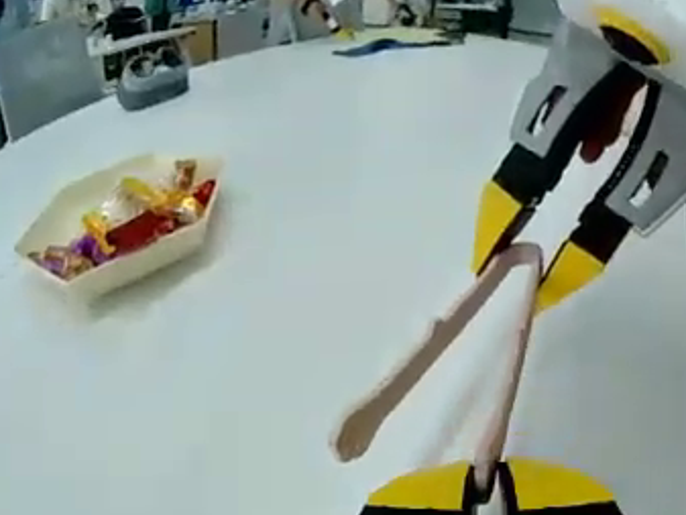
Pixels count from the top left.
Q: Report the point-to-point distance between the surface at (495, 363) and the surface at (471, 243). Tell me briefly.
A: I get 121 mm.
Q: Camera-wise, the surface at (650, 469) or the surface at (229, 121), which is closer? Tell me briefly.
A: I'd say the surface at (650, 469).
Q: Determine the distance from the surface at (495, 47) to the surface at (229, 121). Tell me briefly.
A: Around 1112 mm.
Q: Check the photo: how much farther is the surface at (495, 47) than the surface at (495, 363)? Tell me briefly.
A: It's 1092 mm farther away.
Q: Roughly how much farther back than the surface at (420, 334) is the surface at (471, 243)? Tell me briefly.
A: I'd say 73 mm.
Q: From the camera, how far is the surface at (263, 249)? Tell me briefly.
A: Depth: 326 mm.
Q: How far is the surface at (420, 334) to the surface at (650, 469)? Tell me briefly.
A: Best guess: 147 mm.
